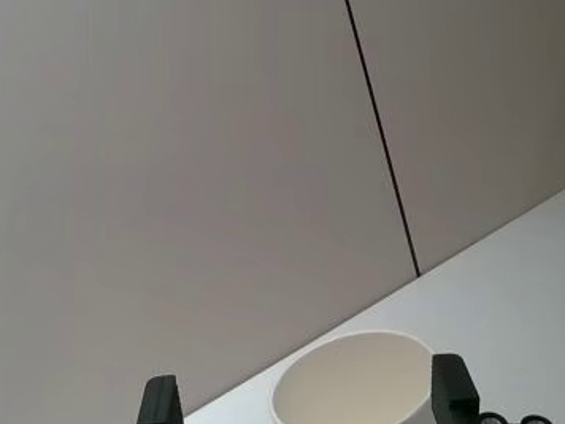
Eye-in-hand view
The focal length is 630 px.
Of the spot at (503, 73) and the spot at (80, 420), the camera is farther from the spot at (503, 73).
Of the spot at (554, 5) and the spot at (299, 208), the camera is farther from the spot at (554, 5).
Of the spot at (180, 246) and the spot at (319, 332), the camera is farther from the spot at (319, 332).
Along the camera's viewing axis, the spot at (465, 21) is 23.6 inches out.
